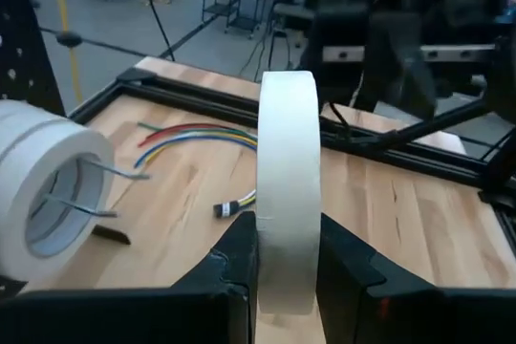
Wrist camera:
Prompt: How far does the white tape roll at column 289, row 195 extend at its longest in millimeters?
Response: Roughly 82 millimeters

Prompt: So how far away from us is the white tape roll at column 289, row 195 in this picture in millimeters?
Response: Roughly 88 millimeters

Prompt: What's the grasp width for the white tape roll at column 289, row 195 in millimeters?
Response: Roughly 18 millimeters

